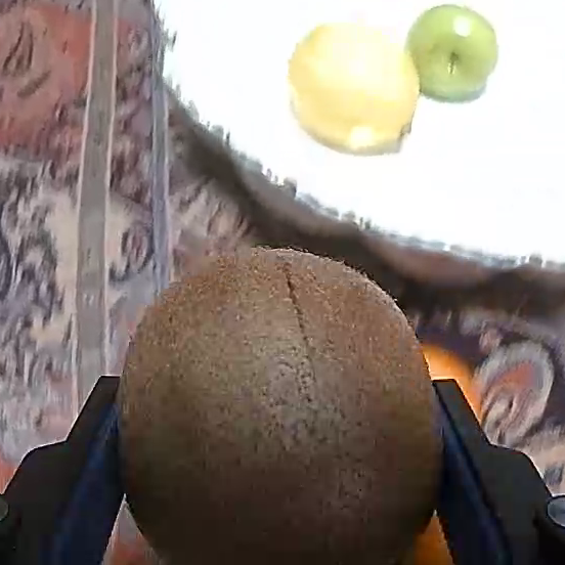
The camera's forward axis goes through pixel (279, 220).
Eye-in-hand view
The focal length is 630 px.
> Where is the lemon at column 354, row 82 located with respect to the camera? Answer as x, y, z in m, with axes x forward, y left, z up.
(0.262, -0.034, 0.063)
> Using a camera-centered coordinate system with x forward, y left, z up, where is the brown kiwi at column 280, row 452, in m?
(0.085, -0.001, -0.031)
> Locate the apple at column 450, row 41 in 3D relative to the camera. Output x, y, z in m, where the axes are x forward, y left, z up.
(0.283, -0.083, 0.090)
